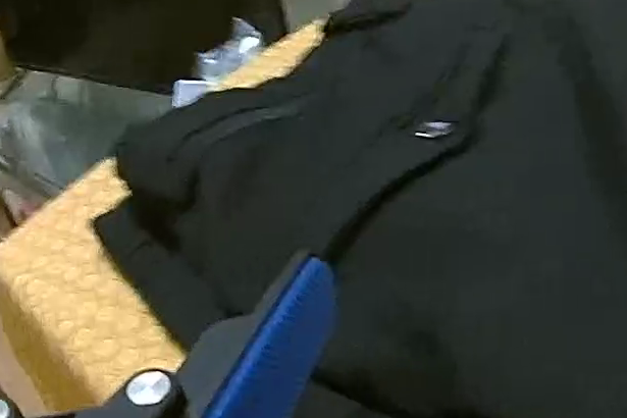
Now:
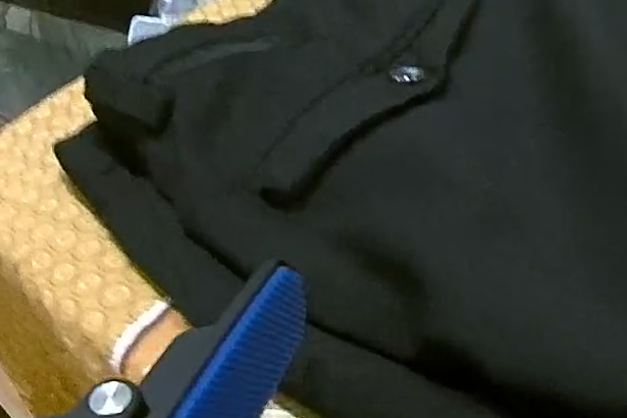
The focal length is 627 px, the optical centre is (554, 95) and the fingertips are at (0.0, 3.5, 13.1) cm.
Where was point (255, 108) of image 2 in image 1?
[284, 175]
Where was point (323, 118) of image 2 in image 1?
[352, 181]
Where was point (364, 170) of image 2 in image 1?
[393, 232]
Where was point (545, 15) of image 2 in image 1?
[574, 52]
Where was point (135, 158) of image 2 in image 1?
[167, 233]
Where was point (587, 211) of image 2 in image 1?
[624, 257]
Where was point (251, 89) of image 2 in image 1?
[279, 156]
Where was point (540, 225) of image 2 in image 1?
[575, 277]
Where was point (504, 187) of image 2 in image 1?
[536, 239]
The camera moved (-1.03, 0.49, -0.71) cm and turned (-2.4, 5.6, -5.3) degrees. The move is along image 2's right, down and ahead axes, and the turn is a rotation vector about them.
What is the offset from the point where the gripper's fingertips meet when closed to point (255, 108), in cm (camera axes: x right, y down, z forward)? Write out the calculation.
Same point in image 1: (284, 175)
Lens distortion: large, but it has little effect on this depth
With the camera's turn undone = (284, 175) rotated by (2.4, -5.6, 5.3) degrees = (204, 122)
Parallax in x = 204 - 255 = -51 px
Pixels from centre = 204 - 554 = -350 px
Depth = (focal length * move right - pixels from centre * move ahead) / parallax = (627 * (-1.03) - (-350) * (-0.71)) / (-51) = (-645.81 - 248.5) / (-51) = -894.31 / (-51) = 17.5 cm
Right of the camera: about -9.1 cm
Down from the camera: about 0.4 cm
From the fingertips = (right, down, depth) - fingertips = (-9.1, 0.4, 17.5) - (0.0, 3.5, 13.1) = (-9.1, -3.1, 4.4) cm
Is that point where the fingertips would close? no
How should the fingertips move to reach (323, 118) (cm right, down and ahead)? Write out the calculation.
Same point in image 1: (352, 181)
Lens distortion: small
With the camera's turn undone = (352, 181) rotated by (2.4, -5.6, 5.3) degrees = (277, 135)
Parallax in x = 277 - 323 = -46 px
Pixels from centre = 277 - 554 = -277 px
Depth = (focal length * move right - pixels from centre * move ahead) / parallax = (627 * (-1.03) - (-277) * (-0.71)) / (-46) = (-645.81 - 196.67) / (-46) = -842.48 / (-46) = 18.3 cm
Right of the camera: about -7.1 cm
Down from the camera: about 0.7 cm
From the fingertips = (right, down, depth) - fingertips = (-7.1, 0.7, 18.3) - (0.0, 3.5, 13.1) = (-7.1, -2.8, 5.2) cm
Is that point where the fingertips would close? no
